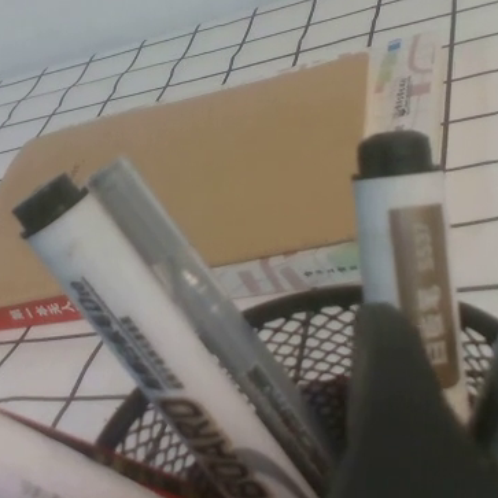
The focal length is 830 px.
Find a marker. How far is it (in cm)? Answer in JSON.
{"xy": [70, 231], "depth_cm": 15.2}
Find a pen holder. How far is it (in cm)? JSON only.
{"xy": [305, 327], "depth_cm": 17.7}
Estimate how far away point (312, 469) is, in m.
0.170
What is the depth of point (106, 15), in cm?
66.4
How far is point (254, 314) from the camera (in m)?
0.178
